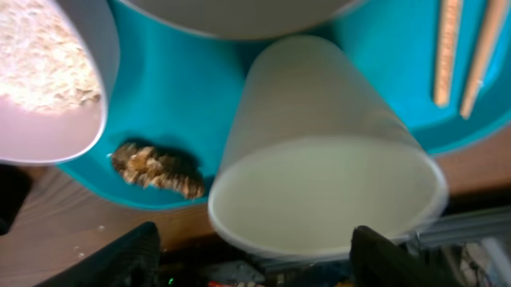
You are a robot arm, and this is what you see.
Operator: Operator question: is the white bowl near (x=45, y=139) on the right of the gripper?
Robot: Nope.
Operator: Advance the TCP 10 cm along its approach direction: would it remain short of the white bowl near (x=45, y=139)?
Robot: Nope.
